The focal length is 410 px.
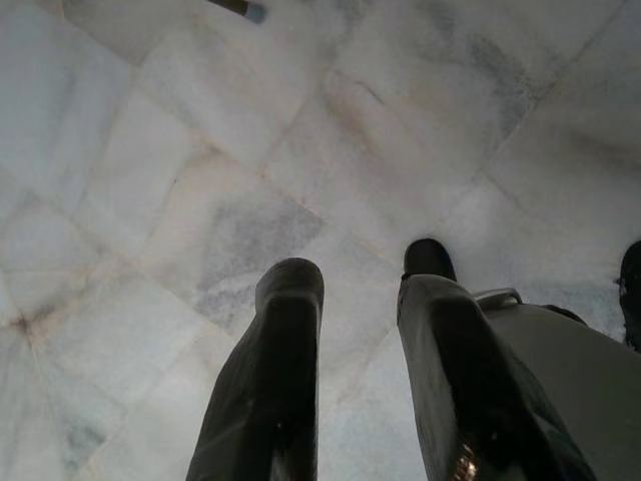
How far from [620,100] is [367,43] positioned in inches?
14.73

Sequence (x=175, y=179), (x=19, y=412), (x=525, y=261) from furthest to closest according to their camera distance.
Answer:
(x=19, y=412)
(x=175, y=179)
(x=525, y=261)

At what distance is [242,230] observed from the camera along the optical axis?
67.8 centimetres

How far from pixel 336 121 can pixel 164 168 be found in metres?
0.30

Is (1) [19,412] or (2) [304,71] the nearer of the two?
(2) [304,71]

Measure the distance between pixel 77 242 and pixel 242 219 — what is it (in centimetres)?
32.2

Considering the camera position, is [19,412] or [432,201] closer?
[432,201]

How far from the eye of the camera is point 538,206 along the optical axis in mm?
598

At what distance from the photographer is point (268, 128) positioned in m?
0.66

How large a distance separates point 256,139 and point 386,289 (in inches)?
12.56

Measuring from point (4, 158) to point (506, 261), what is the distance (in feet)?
2.97

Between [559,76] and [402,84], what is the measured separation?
22.5cm

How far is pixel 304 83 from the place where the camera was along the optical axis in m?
0.65

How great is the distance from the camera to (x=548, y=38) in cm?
58.5

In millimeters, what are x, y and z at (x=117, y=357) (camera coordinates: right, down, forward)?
(-376, 212, 737)

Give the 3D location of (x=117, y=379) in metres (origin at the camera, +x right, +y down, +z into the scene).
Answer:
(-0.378, 0.253, 0.740)

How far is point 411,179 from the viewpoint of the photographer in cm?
62.7

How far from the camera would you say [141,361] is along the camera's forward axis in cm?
72.9

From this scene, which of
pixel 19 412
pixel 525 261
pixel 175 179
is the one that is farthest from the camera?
pixel 19 412

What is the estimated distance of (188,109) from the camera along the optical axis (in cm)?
68.2

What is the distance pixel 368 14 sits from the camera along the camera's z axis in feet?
2.05

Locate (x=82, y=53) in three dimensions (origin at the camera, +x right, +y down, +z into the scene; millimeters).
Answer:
(-430, -333, 717)
